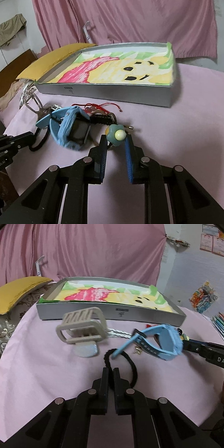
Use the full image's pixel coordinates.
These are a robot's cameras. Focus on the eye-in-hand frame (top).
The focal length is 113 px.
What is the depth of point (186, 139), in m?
0.109
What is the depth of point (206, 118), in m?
0.117
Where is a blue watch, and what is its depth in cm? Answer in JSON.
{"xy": [74, 128], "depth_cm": 12.1}
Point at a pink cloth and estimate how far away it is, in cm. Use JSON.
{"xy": [205, 123], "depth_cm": 11.2}
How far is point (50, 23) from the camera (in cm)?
115.2
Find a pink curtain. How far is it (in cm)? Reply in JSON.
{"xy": [123, 14], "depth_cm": 90.2}
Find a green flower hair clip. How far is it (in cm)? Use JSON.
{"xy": [116, 133], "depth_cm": 10.4}
